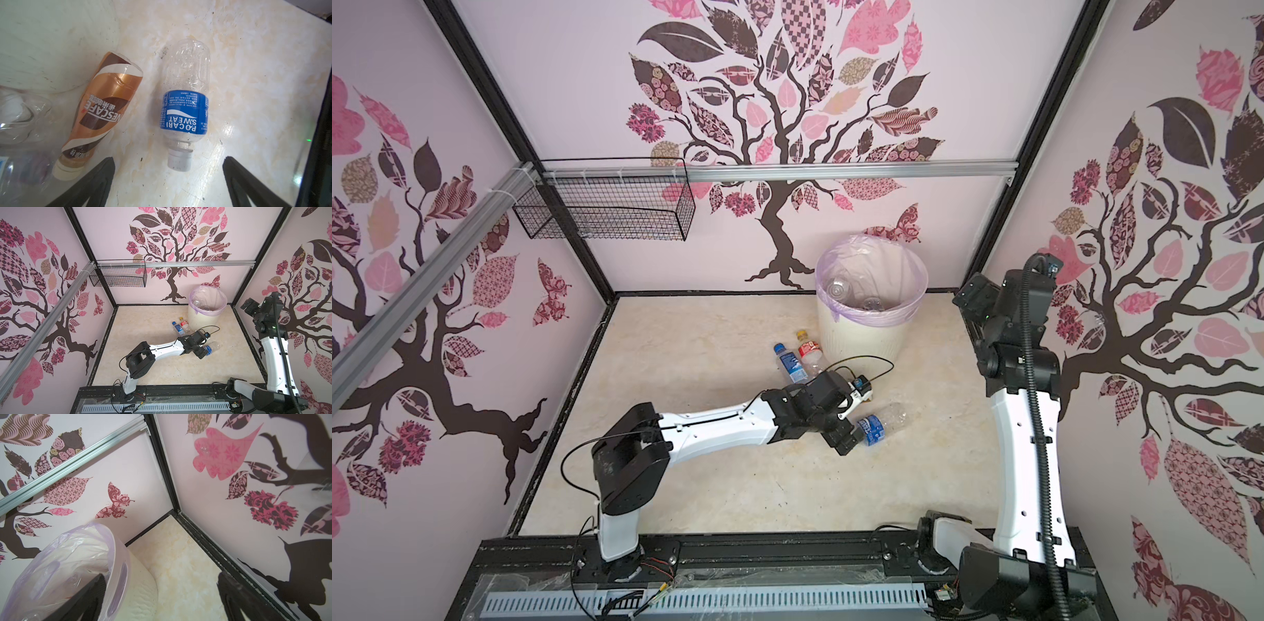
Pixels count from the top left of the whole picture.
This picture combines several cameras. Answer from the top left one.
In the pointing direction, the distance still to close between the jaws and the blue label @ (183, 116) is 4.7 cm.
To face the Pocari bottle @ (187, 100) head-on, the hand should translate 2.4 cm to the right and 2.5 cm up.
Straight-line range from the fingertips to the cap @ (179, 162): 4.9 cm.
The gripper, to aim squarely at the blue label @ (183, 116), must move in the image up.
